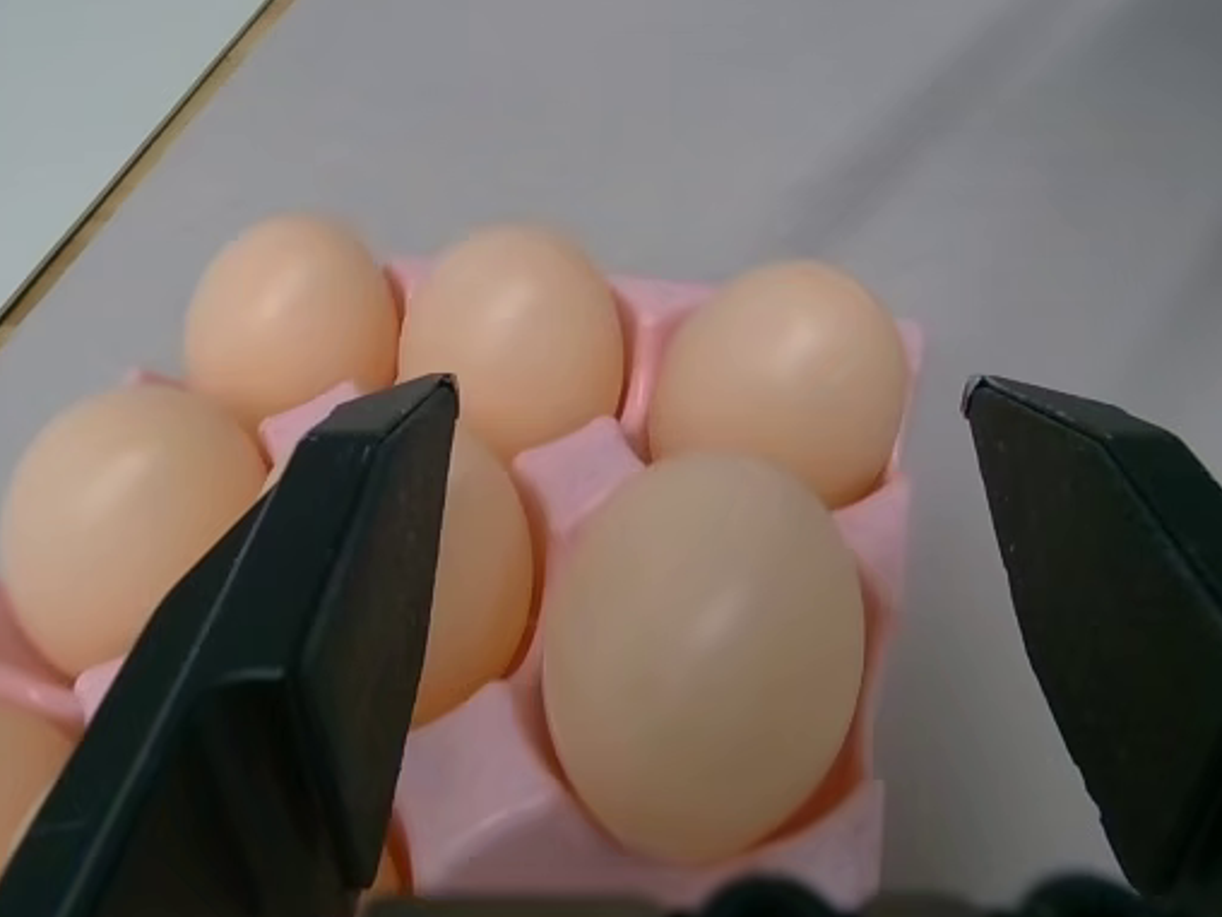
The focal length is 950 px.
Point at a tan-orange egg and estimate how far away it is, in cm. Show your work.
Location: (706, 602)
Edge pixels: (693, 863), (712, 456)
Apparent span = sqrt((712 - 693)^2 + (863 - 456)^2) = 407 px
Real span: about 4.5 cm
Depth = focal length * real span / apparent span = 950 * 4.5 / 407 = 10.5 cm
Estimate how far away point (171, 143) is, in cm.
26.7
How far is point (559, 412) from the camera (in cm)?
14.4
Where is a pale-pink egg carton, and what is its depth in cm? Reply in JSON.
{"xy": [487, 814], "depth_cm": 9.9}
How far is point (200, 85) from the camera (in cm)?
28.6
